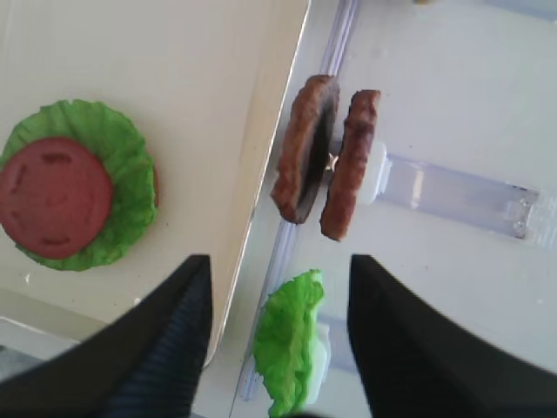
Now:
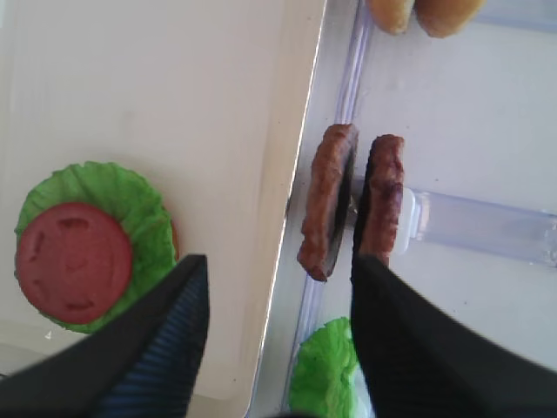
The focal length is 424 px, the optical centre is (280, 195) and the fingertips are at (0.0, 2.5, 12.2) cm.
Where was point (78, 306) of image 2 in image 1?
[55, 241]
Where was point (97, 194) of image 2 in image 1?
[83, 132]
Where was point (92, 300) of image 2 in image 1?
[69, 237]
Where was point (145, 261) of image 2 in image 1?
[125, 202]
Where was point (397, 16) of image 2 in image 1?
out of view
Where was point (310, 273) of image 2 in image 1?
[281, 210]
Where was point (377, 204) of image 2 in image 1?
[348, 141]
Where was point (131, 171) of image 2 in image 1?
[118, 112]
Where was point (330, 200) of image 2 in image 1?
[306, 138]
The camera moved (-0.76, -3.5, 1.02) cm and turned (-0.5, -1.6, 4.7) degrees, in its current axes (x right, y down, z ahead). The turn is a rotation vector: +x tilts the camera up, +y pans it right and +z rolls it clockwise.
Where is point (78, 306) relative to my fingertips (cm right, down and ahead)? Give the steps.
Same point in image 1: (55, 241)
Lens distortion: small
With the camera's turn undone = (55, 241) rotated by (0.5, 1.6, -4.7) degrees = (74, 254)
Shift in y = 254 - 306 = -52 px
Pixels from centre = 254 - 195 = 59 px
Depth = (focal length × move down - pixels from centre × move ahead) / shift = (424 × (-3.5) - 59 × 1.02) / (-52) = (-1484 - 60.18) / (-52) = -1544.18 / (-52) = 29.7 cm
Right of the camera ≈ -14.0 cm
Down from the camera ≈ 7.6 cm
Offset = (right, down, depth) - fingertips = (-14.0, 7.6, 29.7) - (0.0, 2.5, 12.2) = (-14.0, 5.1, 17.5) cm
If I closed now, would that point be between the fingertips? no
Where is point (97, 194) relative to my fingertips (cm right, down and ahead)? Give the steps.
Same point in image 1: (83, 132)
Lens distortion: small
With the camera's turn undone = (83, 132) rotated by (0.5, 1.6, -4.7) degrees = (92, 145)
Shift in y = 145 - 194 = -49 px
Pixels from centre = 145 - 195 = -50 px
Depth = (focal length × move down - pixels from centre × move ahead) / shift = (424 × (-3.5) - (-50) × 1.02) / (-49) = (-1484 - (-51)) / (-49) = -1433 / (-49) = 29.2 cm
Right of the camera = (x - centre x) × depth / focal length = (97 - 280) × 29.2 / 424 = -12.6 cm
Down from the camera = (y - centre y) × depth / focal length = (194 - 195) × 29.2 / 424 = -0.1 cm
Offset = (right, down, depth) - fingertips = (-12.6, -0.1, 29.2) - (0.0, 2.5, 12.2) = (-12.6, -2.6, 17.0) cm
If I closed now, would that point be between the fingertips? no
